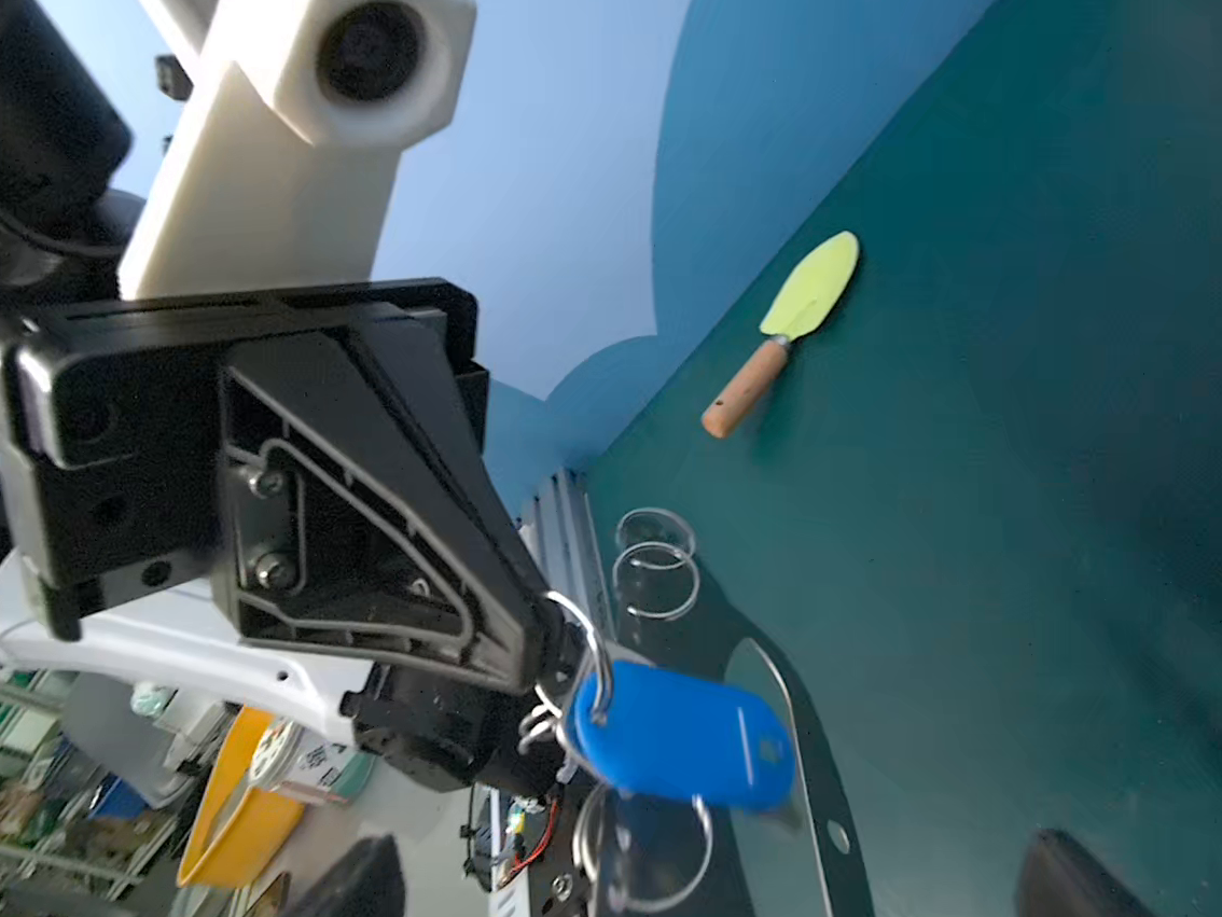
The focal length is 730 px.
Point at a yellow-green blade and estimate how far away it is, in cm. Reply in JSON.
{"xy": [817, 281], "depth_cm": 57.3}
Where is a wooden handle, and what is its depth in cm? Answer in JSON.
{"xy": [760, 371], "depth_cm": 53.8}
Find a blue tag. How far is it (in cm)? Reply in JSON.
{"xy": [688, 739], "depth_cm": 11.9}
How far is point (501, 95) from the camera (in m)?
0.599
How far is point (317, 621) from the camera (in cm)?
14.5
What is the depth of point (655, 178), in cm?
65.4
